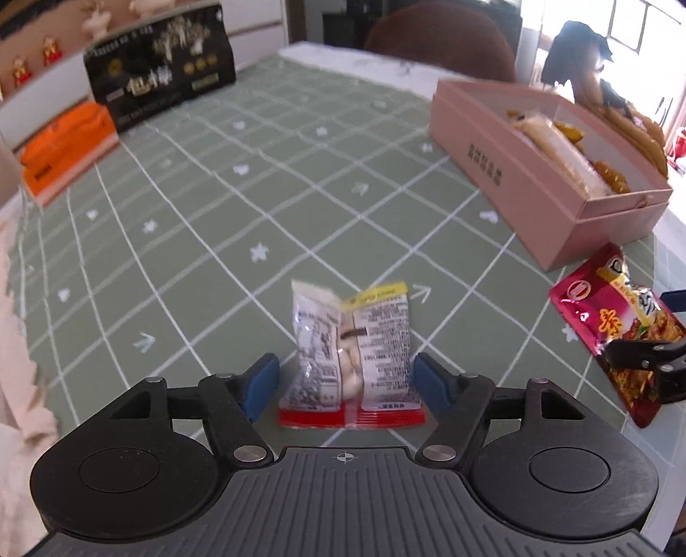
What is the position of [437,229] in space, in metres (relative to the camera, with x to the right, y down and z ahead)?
(0.066, -0.038, 0.217)

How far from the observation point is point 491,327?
169 mm

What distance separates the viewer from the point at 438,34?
74.5cm

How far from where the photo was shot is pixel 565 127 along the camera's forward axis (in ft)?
0.77

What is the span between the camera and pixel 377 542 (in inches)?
1.45

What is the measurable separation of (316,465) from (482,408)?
0.05 metres

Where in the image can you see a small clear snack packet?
[356,356]

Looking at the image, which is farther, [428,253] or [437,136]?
[437,136]

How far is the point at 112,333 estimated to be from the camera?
170 millimetres

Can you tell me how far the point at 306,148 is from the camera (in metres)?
0.29

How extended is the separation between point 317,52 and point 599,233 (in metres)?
0.59

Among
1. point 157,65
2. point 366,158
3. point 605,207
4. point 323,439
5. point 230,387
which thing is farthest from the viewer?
point 157,65

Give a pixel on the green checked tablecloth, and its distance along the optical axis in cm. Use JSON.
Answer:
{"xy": [215, 206], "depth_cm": 23.9}

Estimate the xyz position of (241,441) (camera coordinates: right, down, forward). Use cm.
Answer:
(-2.3, 3.6, 6.4)

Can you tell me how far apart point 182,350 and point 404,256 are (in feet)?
0.48

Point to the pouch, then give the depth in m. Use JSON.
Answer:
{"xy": [618, 334], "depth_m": 0.149}

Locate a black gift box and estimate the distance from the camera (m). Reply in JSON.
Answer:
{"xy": [159, 82], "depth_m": 0.364}

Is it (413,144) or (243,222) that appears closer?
(243,222)

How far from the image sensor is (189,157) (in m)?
0.29

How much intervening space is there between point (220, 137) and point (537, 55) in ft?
7.72

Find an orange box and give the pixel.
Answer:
(64, 150)

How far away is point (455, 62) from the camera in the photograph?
75.0 cm
